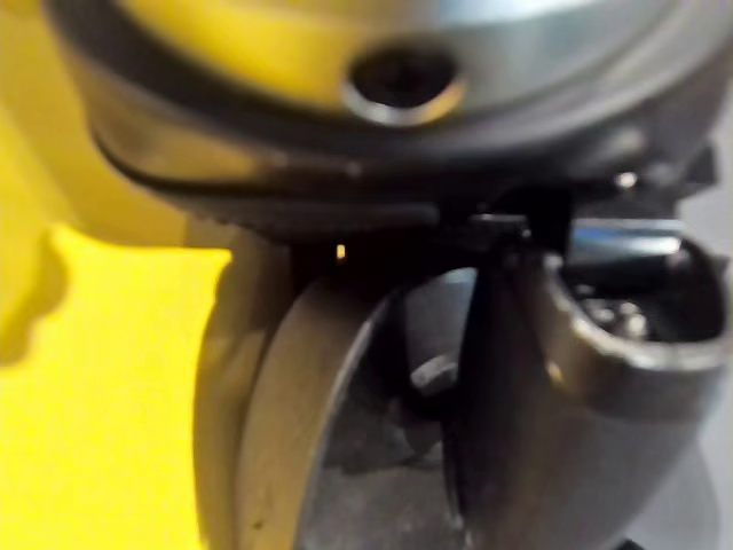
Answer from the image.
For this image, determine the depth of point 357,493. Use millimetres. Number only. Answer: 82
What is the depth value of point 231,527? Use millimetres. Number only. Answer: 82
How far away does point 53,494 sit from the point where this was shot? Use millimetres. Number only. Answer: 72
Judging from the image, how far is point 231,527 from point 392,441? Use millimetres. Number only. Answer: 44
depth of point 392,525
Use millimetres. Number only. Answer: 85
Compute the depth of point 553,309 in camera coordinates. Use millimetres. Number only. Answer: 41
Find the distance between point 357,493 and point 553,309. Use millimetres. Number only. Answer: 67
